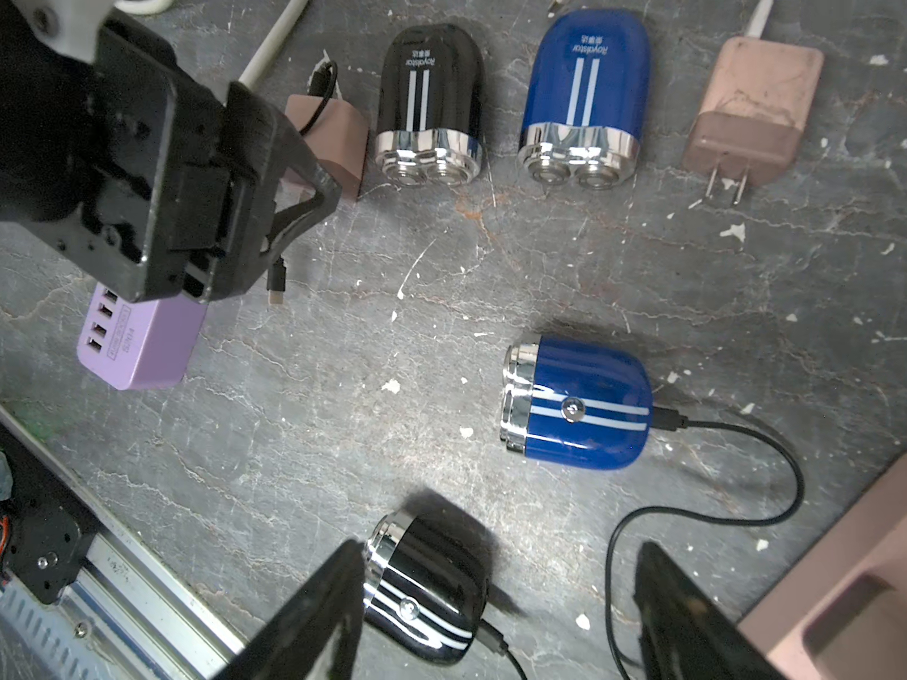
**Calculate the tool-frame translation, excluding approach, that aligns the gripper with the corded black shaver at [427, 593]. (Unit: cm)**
You'd move 4.0 cm left and 10.5 cm down.

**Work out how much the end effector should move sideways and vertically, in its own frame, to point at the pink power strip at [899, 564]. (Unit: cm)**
Move the gripper 15.9 cm right and 5.6 cm down.

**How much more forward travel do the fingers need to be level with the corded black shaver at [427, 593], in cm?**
Still 5.6 cm.

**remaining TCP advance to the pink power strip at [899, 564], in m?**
About 0.039 m, forward only.

